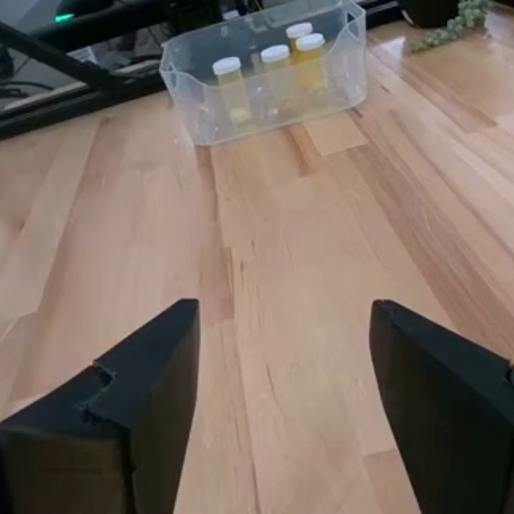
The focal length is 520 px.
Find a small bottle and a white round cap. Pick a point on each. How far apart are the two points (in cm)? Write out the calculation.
Small bottle: pixel (226, 66), depth: about 49.2 cm
White round cap: pixel (276, 53), depth: about 48.8 cm
Gap in the image plane: about 4.8 cm
Depth gap = 49.2 - 48.8 = 0.4 cm
Distance = sqrt(gap in the image plane^2 + depth gap^2) = sqrt(4.8^2 + 0.4^2) = 4.8 cm
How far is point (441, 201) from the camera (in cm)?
35.0
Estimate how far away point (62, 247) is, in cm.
43.3
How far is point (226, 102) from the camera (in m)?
0.49
